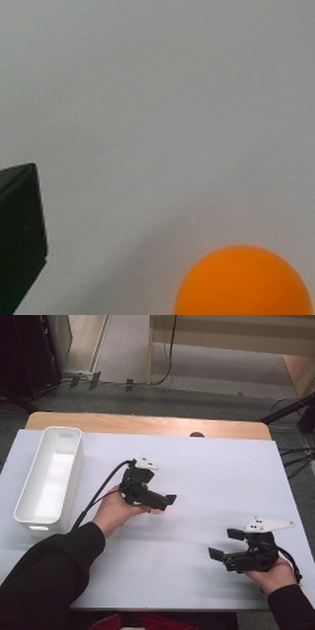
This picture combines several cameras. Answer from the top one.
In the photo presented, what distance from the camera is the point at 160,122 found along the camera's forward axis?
0.583 feet

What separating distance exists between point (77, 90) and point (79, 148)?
0.099ft

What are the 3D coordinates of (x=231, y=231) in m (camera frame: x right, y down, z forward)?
(0.028, 0.028, 0.153)

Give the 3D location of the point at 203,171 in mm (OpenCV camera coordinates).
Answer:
(19, 6, 166)

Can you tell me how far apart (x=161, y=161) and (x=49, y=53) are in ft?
0.248

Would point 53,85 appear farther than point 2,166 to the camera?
Yes

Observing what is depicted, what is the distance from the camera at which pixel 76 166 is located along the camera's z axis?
16.3cm

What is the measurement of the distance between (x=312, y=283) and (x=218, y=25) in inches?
5.47

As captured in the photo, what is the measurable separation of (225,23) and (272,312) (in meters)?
0.160

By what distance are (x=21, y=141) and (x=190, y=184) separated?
0.225 ft

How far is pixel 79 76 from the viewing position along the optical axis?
188mm

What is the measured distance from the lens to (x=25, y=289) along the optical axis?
88 mm

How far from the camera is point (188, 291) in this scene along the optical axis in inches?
4.41

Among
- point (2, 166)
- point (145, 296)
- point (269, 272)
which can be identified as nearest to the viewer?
point (269, 272)

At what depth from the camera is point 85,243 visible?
14.6 cm

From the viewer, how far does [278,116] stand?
186mm

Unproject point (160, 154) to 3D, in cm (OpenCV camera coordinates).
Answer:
(0.2, -0.1, 16.9)

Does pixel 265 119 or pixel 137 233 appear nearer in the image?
pixel 137 233

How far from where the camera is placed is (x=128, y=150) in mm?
169

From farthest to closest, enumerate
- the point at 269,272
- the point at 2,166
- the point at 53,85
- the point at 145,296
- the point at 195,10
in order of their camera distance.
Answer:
the point at 195,10 → the point at 53,85 → the point at 2,166 → the point at 145,296 → the point at 269,272

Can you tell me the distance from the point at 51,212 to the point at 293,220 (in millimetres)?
93

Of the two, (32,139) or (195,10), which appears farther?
(195,10)

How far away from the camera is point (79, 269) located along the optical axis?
14.1 centimetres
